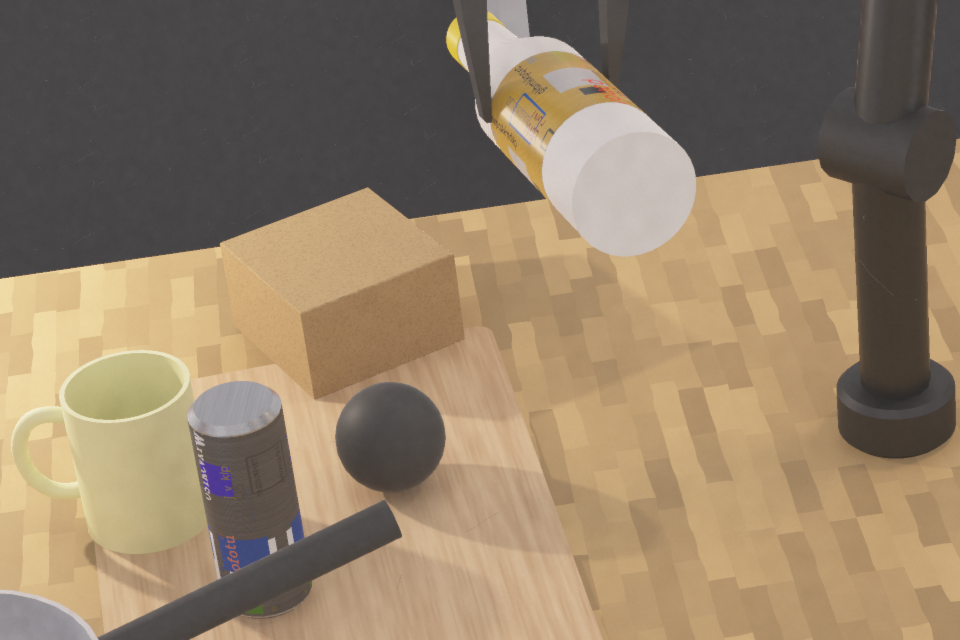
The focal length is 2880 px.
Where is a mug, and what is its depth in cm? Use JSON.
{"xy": [128, 456], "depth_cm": 168.1}
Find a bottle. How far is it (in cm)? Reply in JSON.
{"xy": [583, 143], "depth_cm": 129.2}
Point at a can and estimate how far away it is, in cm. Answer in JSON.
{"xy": [246, 481], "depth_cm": 159.6}
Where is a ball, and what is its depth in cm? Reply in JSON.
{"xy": [390, 437], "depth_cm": 170.2}
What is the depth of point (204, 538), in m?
1.73
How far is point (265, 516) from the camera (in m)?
1.61
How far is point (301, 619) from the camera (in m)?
1.65
